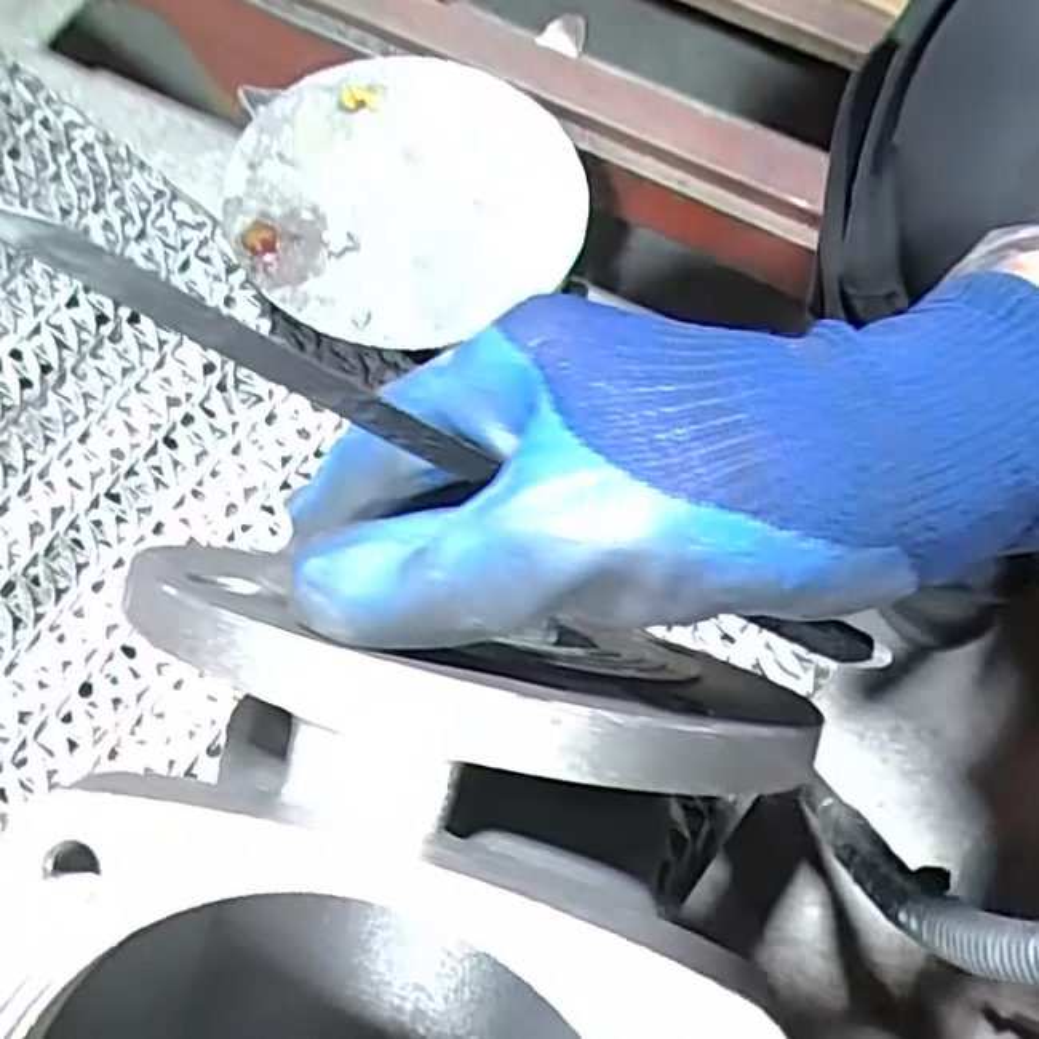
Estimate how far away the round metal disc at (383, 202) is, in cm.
46.6
